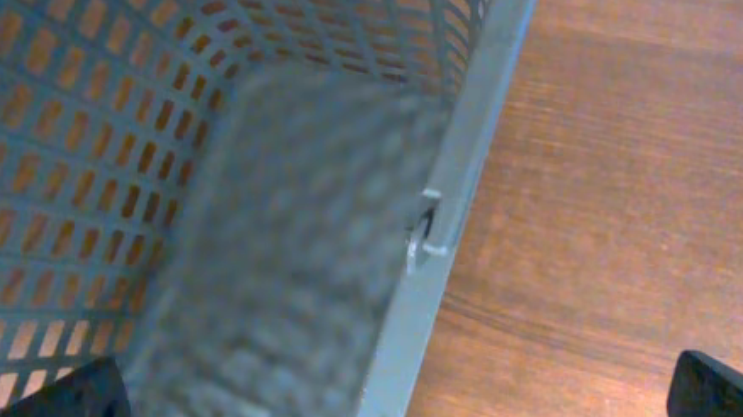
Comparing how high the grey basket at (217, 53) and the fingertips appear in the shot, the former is higher.
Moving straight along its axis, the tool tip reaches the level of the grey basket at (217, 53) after 41.7 centimeters.
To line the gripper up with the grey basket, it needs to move 16.2 centimeters to the left.
